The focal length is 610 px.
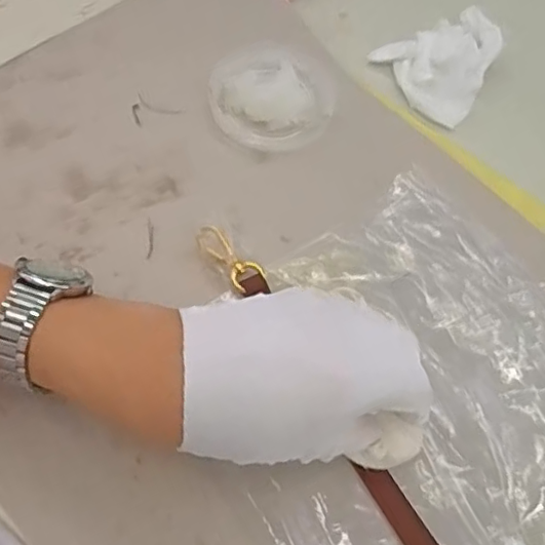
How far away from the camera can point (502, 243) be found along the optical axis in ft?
1.450

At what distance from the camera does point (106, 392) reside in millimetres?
285

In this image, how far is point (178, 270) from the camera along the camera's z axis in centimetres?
41.7

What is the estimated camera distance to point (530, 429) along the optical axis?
377mm

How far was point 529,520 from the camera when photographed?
34.8 centimetres

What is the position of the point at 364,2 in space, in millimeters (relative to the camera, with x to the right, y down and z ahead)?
(87, -254, 586)

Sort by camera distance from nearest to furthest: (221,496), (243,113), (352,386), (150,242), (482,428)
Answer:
(352,386)
(221,496)
(482,428)
(150,242)
(243,113)

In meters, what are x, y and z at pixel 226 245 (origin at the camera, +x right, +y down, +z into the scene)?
(-0.031, -0.018, 0.413)

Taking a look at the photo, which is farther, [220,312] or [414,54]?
[414,54]

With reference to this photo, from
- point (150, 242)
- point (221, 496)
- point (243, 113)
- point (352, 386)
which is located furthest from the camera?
point (243, 113)

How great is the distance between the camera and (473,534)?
341mm

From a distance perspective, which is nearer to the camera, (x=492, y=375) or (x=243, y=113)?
(x=492, y=375)

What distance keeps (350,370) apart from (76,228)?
0.784ft

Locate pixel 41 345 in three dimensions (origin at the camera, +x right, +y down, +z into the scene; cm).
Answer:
(-11.1, 3.5, 28.8)

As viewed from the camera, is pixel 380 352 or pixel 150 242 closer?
pixel 380 352

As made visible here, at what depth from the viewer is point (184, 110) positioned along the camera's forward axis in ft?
1.590

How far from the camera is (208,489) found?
0.339m

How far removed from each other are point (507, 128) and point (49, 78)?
0.367 meters

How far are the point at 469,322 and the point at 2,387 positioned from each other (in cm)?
29.8

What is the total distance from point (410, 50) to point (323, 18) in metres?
0.092

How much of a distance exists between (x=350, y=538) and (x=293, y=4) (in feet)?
1.485

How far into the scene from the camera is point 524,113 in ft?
1.694

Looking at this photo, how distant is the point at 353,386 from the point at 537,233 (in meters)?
0.247
